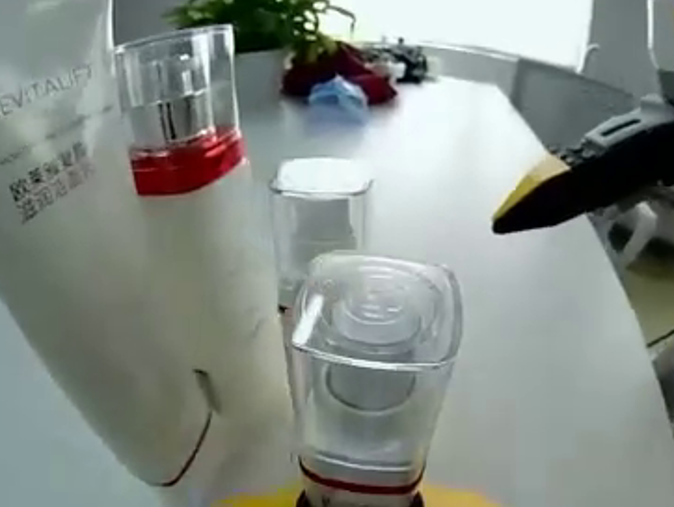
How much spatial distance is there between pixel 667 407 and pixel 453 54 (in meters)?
2.035

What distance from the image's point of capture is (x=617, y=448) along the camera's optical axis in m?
0.151

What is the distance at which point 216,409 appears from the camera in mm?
152

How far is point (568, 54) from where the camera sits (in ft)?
5.418

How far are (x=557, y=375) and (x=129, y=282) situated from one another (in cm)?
22.0

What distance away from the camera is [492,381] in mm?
195

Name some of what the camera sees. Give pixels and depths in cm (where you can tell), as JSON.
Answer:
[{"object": "red-collared pump bottle", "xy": [177, 142], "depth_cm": 10.8}, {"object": "tall white tube", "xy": [56, 217], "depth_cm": 6.7}, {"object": "small clear-capped bottle", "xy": [319, 217]}, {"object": "white bottle", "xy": [367, 422]}, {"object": "potted plant", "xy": [261, 8], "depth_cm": 71.0}]

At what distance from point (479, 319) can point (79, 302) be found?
22.4cm

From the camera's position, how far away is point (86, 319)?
0.253 feet

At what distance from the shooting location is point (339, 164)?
0.117 m

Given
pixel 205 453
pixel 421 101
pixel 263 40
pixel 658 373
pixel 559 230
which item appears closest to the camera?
pixel 205 453

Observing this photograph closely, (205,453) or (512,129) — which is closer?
(205,453)

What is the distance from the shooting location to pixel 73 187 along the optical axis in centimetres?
7.1

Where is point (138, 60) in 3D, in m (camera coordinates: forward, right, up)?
(0.092, -0.055, 0.057)

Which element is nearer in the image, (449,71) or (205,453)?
(205,453)

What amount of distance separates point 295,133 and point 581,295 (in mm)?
481

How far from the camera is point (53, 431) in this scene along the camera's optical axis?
0.158 metres

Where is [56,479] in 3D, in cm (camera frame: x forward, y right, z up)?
(13.4, -14.2, -10.4)
